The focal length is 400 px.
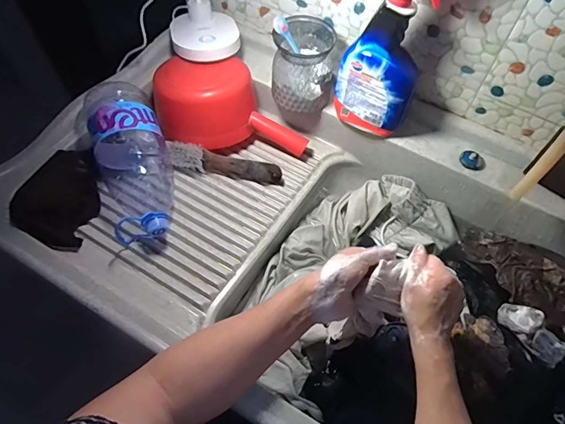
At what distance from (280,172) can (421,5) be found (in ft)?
1.091

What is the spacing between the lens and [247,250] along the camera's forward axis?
616 mm

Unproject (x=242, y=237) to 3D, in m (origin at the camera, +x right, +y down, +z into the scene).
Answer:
(-0.062, 0.040, 0.629)

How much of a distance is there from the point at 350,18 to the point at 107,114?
0.413 m

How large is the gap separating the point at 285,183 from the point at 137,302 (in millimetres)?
305

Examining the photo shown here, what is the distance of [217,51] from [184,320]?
45.3cm

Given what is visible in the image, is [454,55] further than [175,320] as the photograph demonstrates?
Yes

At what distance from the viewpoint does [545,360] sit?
53.2cm

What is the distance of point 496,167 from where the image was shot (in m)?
0.658

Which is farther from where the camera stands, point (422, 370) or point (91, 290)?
point (91, 290)

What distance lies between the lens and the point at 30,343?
0.597 metres

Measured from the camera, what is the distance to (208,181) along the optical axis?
2.280 ft

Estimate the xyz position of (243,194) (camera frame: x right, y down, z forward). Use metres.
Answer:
(-0.066, -0.030, 0.689)

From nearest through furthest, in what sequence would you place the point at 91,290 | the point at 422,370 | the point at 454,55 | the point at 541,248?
the point at 422,370, the point at 91,290, the point at 454,55, the point at 541,248

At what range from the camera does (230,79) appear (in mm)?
686

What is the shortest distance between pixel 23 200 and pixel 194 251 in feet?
0.838

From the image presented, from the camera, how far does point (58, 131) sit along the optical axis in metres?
0.663

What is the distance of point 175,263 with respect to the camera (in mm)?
602

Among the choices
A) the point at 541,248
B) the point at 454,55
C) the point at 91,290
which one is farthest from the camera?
the point at 541,248

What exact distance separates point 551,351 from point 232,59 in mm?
678

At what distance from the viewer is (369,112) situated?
663mm

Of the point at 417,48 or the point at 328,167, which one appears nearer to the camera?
the point at 417,48

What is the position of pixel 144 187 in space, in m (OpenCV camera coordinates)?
(-0.202, -0.036, 0.602)
